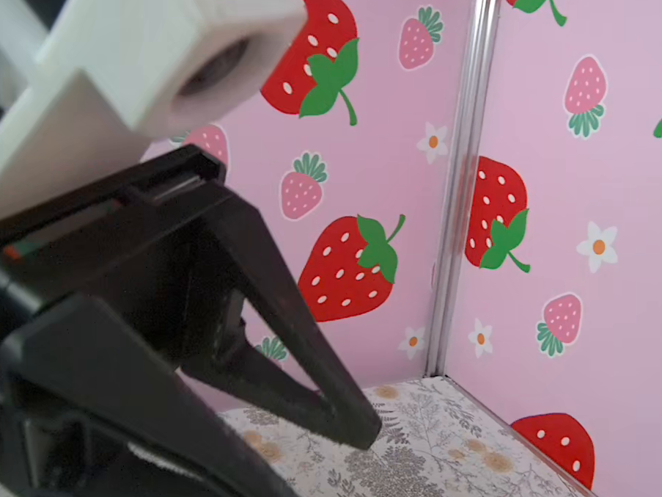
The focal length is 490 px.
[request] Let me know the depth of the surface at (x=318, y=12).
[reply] 28.3 inches
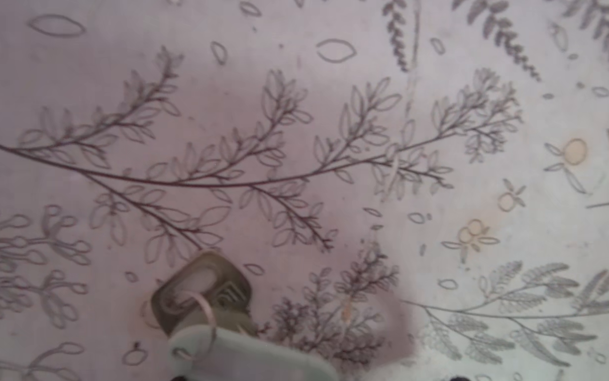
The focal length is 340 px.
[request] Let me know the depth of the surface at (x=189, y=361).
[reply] 3.6 inches
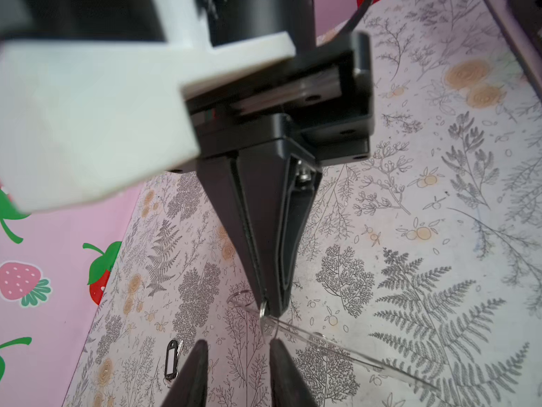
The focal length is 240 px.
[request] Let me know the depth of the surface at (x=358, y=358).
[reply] 9.0 inches
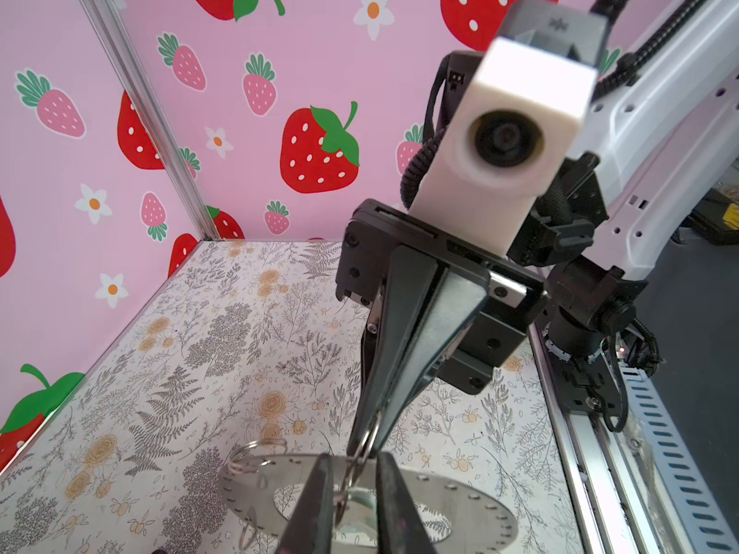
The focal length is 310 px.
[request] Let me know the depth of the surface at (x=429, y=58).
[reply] 21.0 inches
